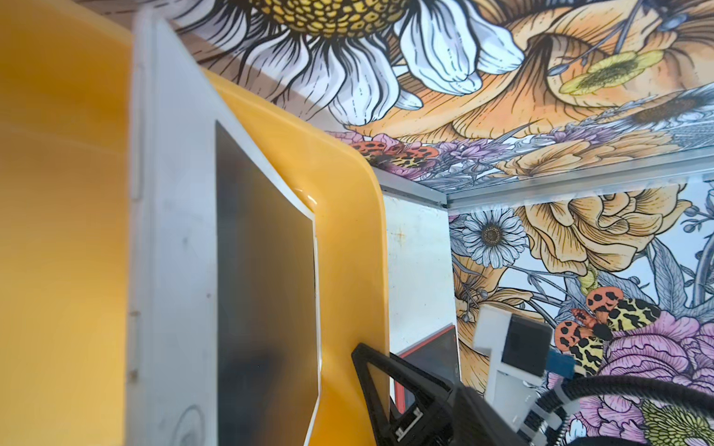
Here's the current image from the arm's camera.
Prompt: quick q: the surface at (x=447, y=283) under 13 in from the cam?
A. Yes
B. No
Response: B.

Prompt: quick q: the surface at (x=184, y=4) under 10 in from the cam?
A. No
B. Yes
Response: B.

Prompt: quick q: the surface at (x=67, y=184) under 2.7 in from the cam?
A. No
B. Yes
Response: A.

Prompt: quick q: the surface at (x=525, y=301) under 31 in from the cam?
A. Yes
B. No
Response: A.

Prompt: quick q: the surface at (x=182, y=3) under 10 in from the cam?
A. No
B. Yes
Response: B.

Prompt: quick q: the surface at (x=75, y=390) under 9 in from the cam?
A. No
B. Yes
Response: B.

